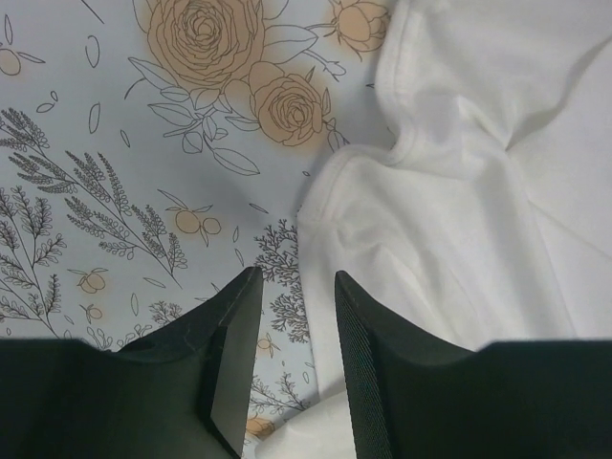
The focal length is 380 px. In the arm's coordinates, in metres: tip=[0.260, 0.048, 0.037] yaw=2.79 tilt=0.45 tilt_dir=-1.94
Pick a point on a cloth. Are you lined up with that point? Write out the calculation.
Cloth: pixel (474, 227)
Where the gripper would land: (295, 249)
Gap right in the image ≈ 0.077 m
Gap up in the image ≈ 0.014 m
Image right, in the arm's axes = (cos(yaw), sin(yaw)) = (cos(2.79), sin(2.79)) = (-0.939, 0.344)
Image up, in the arm's axes = (-sin(yaw), cos(yaw)) = (-0.344, -0.939)
Move = gap right × image right + gap up × image up = 0.077 × (-0.939, 0.344) + 0.014 × (-0.344, -0.939) = (-0.077, 0.013) m
Goal = tip + move = (0.260, 0.048) + (-0.077, 0.013) = (0.183, 0.061) m
Length of the move = √((-0.077)² + 0.013²) = 0.078 m
Lined up (within 0.02 m)? 0.078 ≥ 0.02, so no
